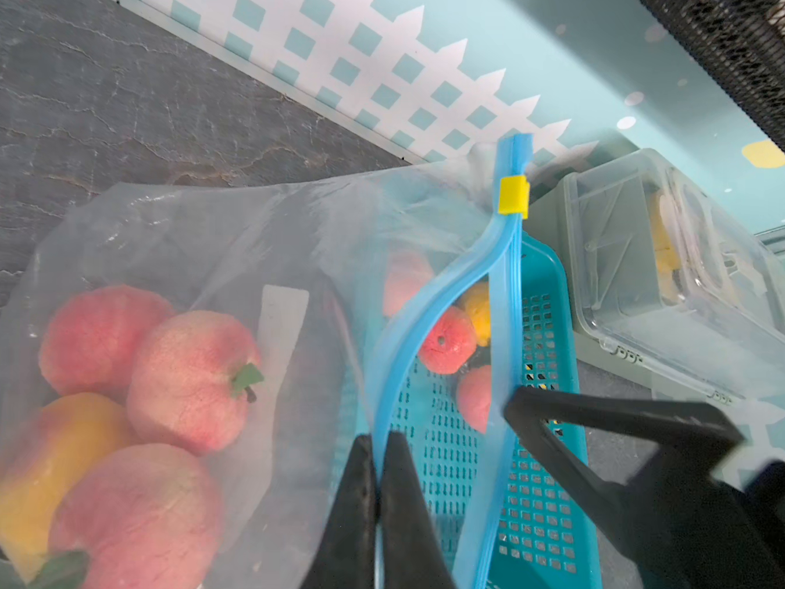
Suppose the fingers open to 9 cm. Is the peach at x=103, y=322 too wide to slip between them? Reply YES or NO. NO
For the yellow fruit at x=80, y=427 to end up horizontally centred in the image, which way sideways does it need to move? right
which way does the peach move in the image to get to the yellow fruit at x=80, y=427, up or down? down
